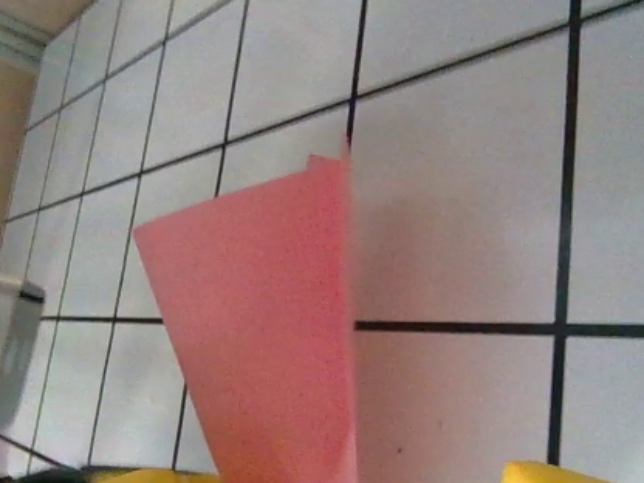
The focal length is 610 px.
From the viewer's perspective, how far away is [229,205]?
18.6 cm

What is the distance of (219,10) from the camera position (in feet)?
1.28

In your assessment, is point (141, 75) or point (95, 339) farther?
point (141, 75)

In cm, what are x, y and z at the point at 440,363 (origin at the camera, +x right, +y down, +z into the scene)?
(4.0, 4.1, 20.6)

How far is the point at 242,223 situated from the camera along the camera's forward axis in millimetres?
186

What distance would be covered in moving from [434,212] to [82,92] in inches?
17.00

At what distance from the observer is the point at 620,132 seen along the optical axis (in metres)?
0.18

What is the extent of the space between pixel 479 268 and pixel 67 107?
48.5 cm

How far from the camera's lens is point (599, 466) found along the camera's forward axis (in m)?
0.16

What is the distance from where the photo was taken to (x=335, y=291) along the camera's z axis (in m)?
0.18

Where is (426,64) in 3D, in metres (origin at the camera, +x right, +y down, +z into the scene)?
(0.041, -0.070, 0.246)

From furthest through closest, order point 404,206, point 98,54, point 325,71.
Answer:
point 98,54 > point 325,71 > point 404,206

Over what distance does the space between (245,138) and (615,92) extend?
0.651 ft

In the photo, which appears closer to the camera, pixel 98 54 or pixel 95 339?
pixel 95 339

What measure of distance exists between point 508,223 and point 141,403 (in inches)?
9.40

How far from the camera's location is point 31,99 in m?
0.67

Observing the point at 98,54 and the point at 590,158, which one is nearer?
the point at 590,158

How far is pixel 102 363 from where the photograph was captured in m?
0.39

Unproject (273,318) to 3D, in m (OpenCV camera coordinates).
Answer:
(-0.015, 0.023, 0.185)

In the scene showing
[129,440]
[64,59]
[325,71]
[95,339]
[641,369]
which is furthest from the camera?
[64,59]

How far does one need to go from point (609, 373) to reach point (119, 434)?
0.28 metres

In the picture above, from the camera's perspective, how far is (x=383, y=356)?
8.84 inches

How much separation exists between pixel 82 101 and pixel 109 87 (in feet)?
0.18
